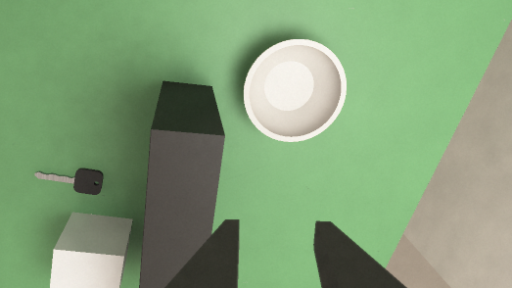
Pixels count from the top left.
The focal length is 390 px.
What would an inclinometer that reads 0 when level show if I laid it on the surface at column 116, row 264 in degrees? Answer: 0
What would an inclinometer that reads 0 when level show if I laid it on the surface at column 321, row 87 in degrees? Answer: 38
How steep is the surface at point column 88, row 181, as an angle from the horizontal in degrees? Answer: 1
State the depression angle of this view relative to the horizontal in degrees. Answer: 66
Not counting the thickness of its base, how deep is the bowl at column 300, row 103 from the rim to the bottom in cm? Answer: 2.1
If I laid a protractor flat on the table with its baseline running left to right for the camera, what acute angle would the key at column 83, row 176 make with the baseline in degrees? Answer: 15
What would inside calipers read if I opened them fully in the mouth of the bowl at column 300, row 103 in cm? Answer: 7.5
